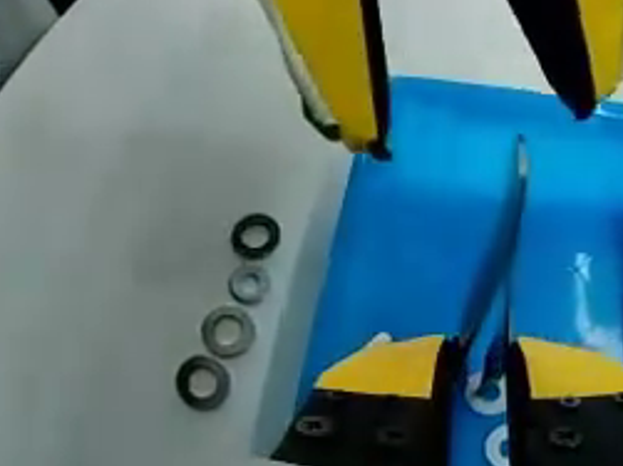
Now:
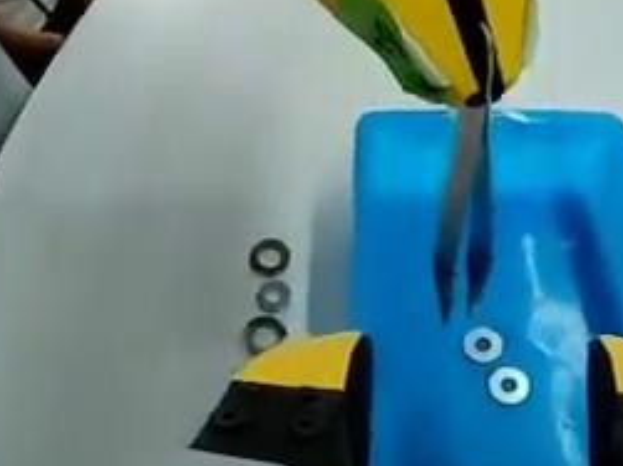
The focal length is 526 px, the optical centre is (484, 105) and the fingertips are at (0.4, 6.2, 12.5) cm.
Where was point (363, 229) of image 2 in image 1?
[355, 224]
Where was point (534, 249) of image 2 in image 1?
[587, 270]
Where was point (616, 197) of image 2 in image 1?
out of view
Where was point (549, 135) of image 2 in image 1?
out of view
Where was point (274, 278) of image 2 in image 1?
[255, 264]
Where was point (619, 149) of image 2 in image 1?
out of view
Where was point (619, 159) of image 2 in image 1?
out of view
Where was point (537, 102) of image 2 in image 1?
[621, 95]
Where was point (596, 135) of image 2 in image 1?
out of view
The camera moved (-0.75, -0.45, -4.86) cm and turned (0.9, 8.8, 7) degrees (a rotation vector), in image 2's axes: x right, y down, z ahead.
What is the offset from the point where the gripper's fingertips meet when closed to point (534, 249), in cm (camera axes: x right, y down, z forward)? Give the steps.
Same point in image 1: (587, 270)
Lens distortion: too large to triangulate
Depth: about 24.0 cm
Right of the camera: about 2.4 cm
Down from the camera: about 6.8 cm
From the fingertips = (right, down, depth) - fingertips = (2.4, 6.8, 24.0) - (0.4, 6.2, 12.5) = (2.0, 0.6, 11.5) cm
Between the fingers? no
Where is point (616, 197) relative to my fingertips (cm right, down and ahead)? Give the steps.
Same point in image 1: out of view, so can't triangulate
Depth: about 23.2 cm
Right of the camera: about 6.0 cm
Down from the camera: about 4.2 cm
From the fingertips = (right, down, depth) - fingertips = (6.0, 4.2, 23.2) - (0.4, 6.2, 12.5) = (5.6, -2.0, 10.7) cm
Between the fingers? no
